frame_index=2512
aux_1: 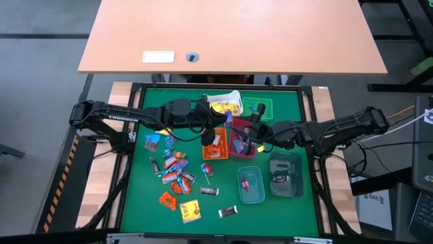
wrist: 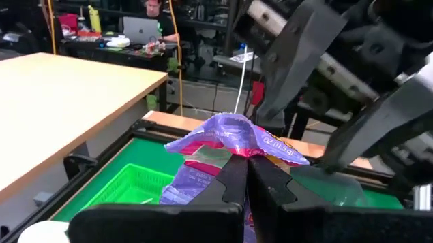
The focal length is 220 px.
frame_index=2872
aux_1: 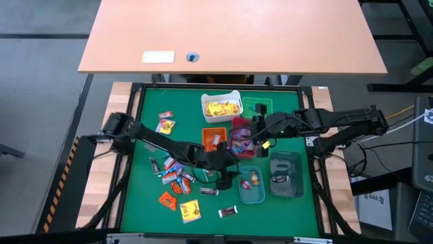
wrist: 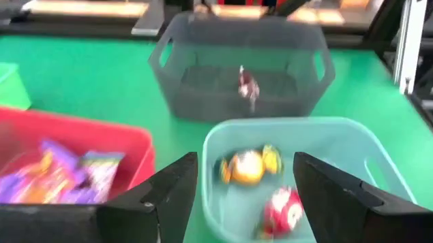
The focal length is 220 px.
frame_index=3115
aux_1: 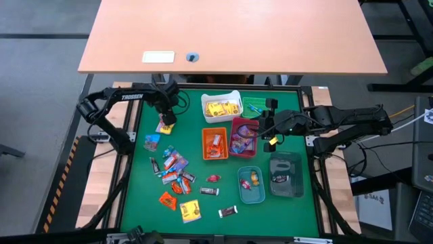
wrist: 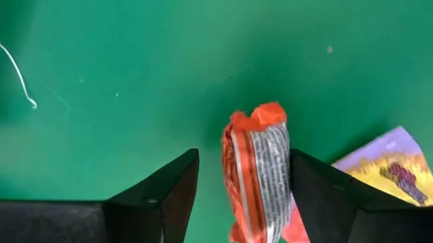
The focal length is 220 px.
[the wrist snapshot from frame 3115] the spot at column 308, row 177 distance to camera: 3.5 inches
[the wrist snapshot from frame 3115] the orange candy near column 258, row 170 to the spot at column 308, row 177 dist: 0.8 inches
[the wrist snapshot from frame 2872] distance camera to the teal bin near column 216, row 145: 8.3 inches
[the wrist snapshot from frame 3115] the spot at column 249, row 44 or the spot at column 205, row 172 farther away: The spot at column 205, row 172
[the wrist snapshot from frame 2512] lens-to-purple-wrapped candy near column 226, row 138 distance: 4.1 inches
